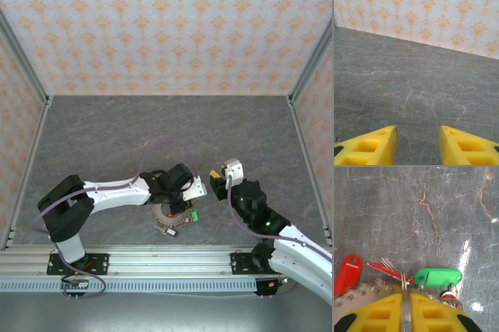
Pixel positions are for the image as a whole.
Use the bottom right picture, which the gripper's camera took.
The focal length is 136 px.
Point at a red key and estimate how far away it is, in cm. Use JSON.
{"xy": [348, 274], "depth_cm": 13.4}
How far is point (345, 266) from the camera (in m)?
0.135
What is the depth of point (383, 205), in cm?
15.2
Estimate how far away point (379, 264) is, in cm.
14.5
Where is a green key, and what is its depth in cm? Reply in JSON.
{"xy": [440, 277], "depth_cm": 13.3}
